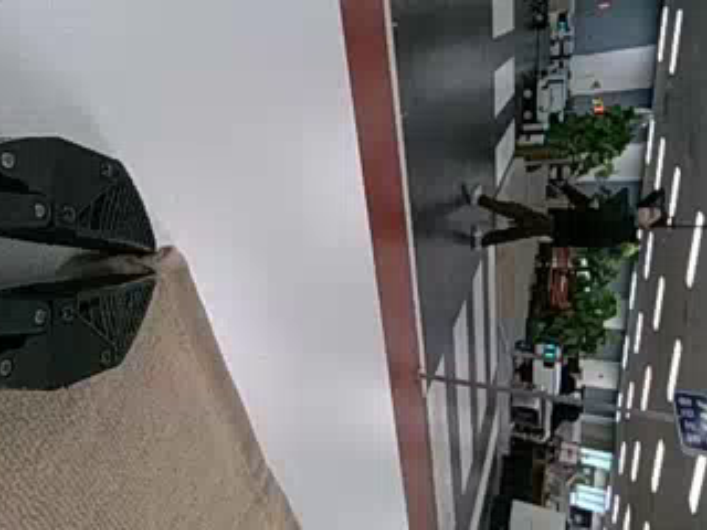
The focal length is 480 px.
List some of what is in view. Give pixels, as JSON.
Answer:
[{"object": "towel", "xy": [98, 440]}]

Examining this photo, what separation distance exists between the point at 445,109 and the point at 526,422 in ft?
19.63

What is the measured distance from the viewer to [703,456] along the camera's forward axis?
8.691 ft

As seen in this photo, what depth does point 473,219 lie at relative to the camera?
212.06 inches

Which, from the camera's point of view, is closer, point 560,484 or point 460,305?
point 460,305

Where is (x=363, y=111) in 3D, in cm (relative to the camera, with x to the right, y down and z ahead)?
(4.7, -82.8, 258.6)

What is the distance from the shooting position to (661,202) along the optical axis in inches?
231.92

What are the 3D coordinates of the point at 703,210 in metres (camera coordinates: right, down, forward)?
(5.090, -0.793, 7.402)

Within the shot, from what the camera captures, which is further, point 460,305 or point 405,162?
point 460,305

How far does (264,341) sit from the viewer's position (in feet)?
0.95

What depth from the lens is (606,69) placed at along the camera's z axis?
11996 mm

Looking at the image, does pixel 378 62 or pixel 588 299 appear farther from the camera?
pixel 588 299

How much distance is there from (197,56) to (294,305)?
0.17m

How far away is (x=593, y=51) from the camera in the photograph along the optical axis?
1201.7 centimetres

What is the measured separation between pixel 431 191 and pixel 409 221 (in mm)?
578

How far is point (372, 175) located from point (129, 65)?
102.81 inches

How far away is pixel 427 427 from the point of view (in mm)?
3980

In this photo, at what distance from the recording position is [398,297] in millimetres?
3303
